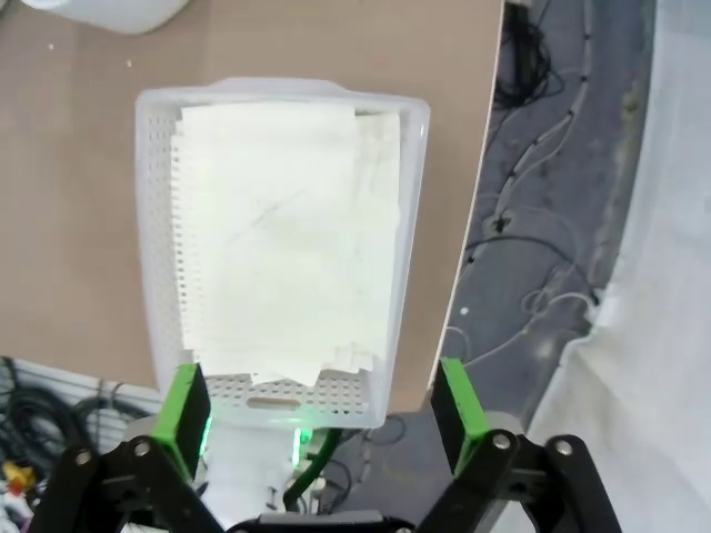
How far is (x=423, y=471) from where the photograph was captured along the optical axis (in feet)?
5.612

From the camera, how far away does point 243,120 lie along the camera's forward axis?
0.951 ft

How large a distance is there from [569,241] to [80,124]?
1.478 m

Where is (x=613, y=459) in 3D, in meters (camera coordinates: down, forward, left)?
(0.618, 1.075, -0.873)

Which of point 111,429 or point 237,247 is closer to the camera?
point 237,247

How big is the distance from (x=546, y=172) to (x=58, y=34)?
137.6 cm

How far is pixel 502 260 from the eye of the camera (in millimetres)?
1364

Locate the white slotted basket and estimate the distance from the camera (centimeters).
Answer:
(278, 91), 25.7 centimeters

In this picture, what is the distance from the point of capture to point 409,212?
299 millimetres

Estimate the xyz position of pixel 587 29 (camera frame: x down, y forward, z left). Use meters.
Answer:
(-0.872, 1.065, -0.814)

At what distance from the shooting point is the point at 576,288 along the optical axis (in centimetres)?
140.9

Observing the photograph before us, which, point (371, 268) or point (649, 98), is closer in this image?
point (371, 268)

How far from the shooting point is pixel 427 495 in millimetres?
1781

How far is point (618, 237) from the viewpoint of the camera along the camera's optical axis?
1.340m

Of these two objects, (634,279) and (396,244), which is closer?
(396,244)

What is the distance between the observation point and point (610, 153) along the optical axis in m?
1.233

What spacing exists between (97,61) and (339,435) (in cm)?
60.3

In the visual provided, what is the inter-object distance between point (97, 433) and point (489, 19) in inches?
34.43
